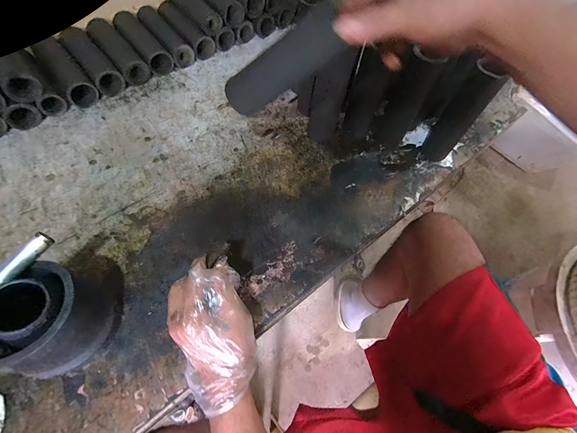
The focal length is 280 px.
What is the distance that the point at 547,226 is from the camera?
1.01m

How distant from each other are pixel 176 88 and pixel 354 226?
48.7 cm

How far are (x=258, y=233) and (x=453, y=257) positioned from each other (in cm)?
34.4

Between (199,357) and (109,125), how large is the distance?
490 millimetres

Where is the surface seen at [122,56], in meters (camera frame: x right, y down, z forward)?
(-0.353, -0.342, 0.588)

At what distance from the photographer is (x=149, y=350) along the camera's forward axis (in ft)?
1.16

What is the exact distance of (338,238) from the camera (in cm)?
45.1

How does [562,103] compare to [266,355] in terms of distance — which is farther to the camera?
[266,355]

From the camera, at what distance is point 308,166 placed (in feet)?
1.71

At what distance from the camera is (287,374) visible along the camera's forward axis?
0.83 metres

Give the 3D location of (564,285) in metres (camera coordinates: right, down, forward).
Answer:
(0.546, 0.136, 0.543)

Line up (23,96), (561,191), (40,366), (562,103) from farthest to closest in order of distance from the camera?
(561,191), (23,96), (40,366), (562,103)

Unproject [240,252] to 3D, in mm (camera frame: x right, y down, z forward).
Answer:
(-75, 56, 429)

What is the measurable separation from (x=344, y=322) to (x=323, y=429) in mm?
487

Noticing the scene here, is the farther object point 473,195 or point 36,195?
point 473,195

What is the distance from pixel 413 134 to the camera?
1.925 ft

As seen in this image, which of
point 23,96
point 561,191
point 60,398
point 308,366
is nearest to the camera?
point 60,398

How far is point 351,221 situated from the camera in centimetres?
46.9

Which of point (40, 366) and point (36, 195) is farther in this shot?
point (36, 195)

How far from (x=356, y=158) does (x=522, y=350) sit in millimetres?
400

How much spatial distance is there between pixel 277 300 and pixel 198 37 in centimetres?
59.8

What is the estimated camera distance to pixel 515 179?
103.6cm

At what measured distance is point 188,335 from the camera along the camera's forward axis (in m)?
0.29
